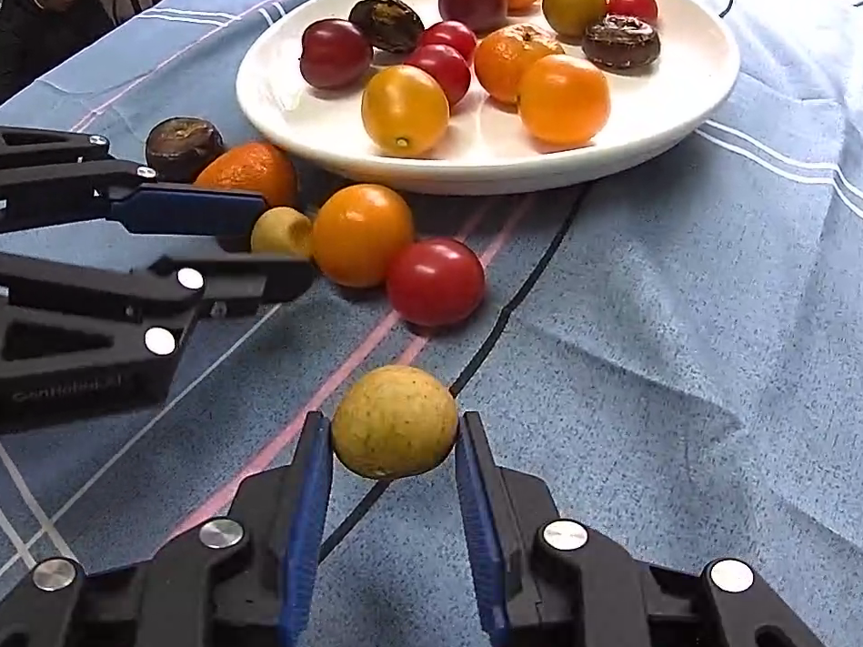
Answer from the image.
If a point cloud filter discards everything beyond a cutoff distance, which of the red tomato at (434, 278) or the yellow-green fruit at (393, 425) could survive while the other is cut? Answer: the yellow-green fruit
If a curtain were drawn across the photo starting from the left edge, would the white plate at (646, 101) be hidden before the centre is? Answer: no
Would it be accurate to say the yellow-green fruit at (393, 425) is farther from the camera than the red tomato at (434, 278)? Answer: no
